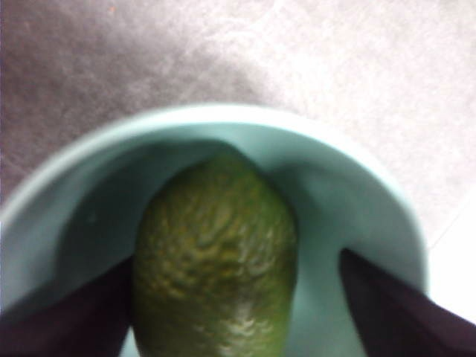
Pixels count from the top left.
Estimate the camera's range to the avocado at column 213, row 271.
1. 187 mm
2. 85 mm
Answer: 2
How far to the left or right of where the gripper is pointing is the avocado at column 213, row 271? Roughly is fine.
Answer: left: 8 mm
